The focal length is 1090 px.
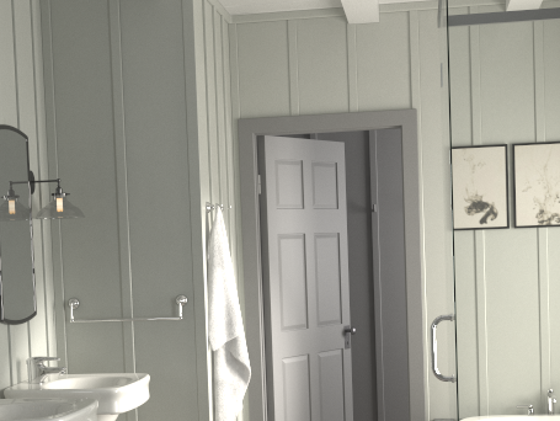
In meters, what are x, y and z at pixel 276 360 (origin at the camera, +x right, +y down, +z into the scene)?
(-0.02, 0.87, 6.28)

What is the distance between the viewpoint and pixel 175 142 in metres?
5.27

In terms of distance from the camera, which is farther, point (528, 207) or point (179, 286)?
point (179, 286)

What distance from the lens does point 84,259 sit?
17.4ft

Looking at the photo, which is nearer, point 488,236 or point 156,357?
point 488,236

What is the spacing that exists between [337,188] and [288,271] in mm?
731

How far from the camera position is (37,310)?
16.7 feet

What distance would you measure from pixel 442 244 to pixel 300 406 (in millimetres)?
1298

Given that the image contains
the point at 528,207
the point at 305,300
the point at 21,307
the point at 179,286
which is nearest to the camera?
the point at 528,207

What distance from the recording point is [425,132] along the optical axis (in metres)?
6.14

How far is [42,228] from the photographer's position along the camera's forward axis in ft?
17.0

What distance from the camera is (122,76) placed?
5.32m

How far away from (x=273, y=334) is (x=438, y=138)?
1444 millimetres

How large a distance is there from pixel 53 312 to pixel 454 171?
2.68m

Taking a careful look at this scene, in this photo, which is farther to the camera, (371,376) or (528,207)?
(371,376)

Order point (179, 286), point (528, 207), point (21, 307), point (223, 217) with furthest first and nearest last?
point (223, 217) → point (179, 286) → point (21, 307) → point (528, 207)

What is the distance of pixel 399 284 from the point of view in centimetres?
743

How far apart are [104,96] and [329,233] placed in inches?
78.1

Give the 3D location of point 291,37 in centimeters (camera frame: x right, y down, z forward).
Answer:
(6, -97, 625)

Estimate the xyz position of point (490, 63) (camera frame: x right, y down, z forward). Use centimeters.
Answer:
(61, -42, 326)

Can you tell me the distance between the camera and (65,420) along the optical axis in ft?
12.3

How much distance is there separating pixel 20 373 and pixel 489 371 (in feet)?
7.87

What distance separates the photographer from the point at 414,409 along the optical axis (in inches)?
239
